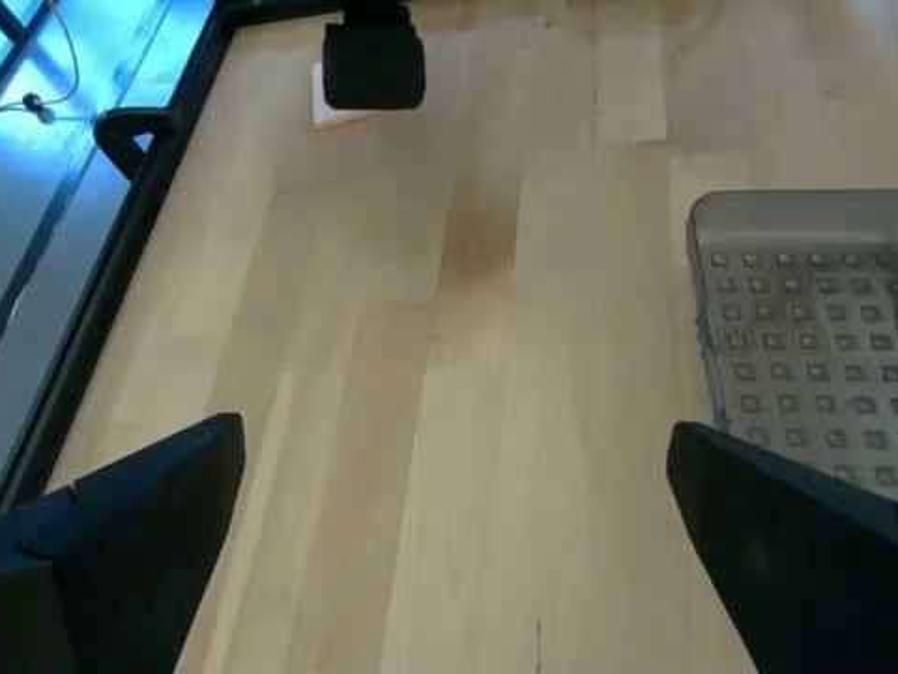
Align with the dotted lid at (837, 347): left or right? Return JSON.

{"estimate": "right"}

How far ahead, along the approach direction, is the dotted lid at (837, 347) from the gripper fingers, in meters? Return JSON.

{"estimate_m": 0.185}

